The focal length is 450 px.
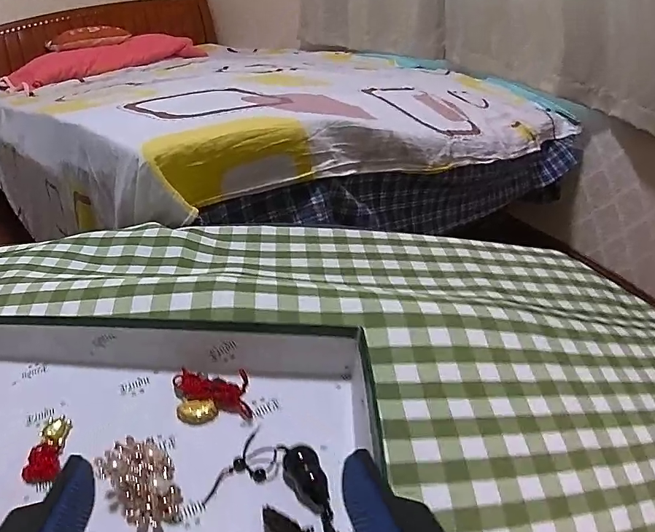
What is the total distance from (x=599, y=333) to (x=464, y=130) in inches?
26.81

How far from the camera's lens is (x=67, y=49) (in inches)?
66.44

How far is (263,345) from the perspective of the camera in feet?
0.799

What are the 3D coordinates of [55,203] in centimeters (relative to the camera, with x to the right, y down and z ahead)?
(-49.5, -13.7, 72.3)

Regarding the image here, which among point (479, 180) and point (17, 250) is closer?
point (17, 250)

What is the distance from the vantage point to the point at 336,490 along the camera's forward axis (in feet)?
0.618

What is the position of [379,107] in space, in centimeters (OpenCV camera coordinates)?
(11.1, -30.2, 81.8)

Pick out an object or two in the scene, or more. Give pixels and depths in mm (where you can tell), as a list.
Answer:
- rose-gold bead bracelet (143, 482)
- black cord pendant (303, 471)
- gold ingot (208, 408): 220 mm
- white-lined tray (128, 338): 237 mm
- green checked tablecloth (559, 434): 233 mm

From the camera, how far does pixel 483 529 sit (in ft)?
0.584

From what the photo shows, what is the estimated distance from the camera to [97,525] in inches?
6.07

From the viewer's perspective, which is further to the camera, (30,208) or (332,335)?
(30,208)

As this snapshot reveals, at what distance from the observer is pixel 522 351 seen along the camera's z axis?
0.966 ft

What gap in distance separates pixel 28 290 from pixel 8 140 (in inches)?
39.23

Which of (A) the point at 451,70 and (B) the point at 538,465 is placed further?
(A) the point at 451,70

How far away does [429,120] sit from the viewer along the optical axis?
0.866 meters

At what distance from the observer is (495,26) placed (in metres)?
1.345

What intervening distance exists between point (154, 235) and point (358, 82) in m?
0.781

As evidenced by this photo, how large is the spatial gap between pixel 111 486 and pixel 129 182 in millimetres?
361
